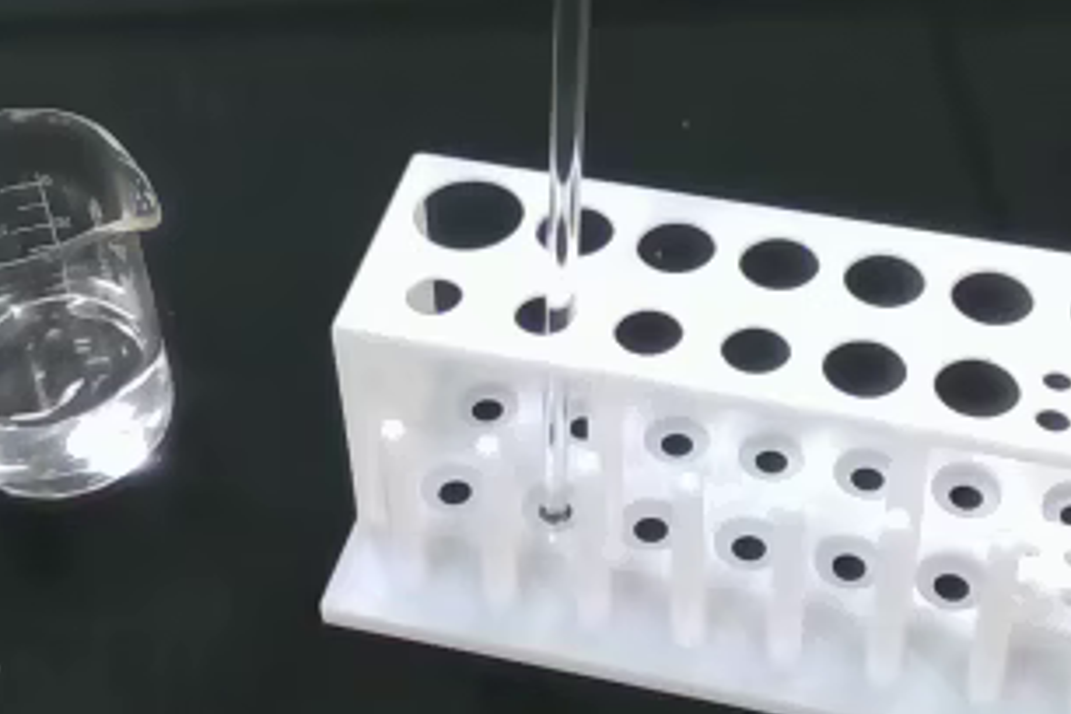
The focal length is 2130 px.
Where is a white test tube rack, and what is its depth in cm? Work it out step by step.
Position in the image: (806, 453)
Endpoints: (726, 702), (811, 216)
Size in the image = √((811 − 726)² + (702 − 216)²) = 493 px
True size ≈ 13.2 cm
Distance from the camera = focal length × true size ÷ size in the image = 2130 × 13.2 ÷ 493 = 57.0 cm
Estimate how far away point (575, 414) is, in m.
0.566
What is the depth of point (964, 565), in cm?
55.4
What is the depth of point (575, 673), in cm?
58.2
